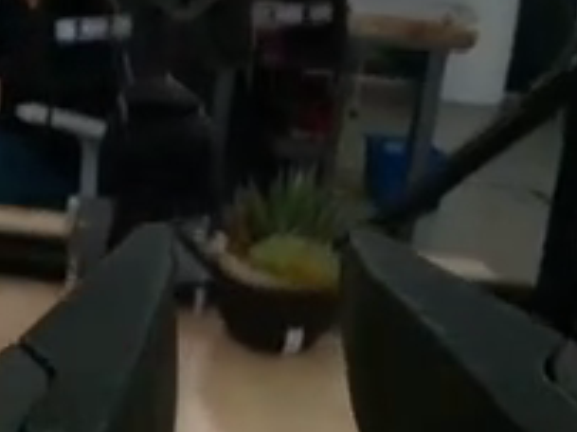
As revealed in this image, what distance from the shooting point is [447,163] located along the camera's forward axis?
31.66 inches

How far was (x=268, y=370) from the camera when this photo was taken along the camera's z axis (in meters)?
0.673

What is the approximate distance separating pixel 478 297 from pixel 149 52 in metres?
0.483

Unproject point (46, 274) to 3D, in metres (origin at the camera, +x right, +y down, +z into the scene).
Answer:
(-0.209, 0.050, 0.783)

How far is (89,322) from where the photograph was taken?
79 mm

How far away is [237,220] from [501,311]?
0.663 meters

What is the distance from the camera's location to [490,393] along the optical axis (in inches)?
2.80

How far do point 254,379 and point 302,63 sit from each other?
225 mm

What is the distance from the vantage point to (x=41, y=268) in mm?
784

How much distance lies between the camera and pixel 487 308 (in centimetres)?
8.6

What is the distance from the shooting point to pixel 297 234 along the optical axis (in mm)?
731

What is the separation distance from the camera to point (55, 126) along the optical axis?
197.8cm

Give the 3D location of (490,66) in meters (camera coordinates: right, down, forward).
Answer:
(1.094, -0.833, 5.181)

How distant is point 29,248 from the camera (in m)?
0.802

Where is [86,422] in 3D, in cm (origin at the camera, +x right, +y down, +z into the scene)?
(-1.4, 1.4, 6.3)
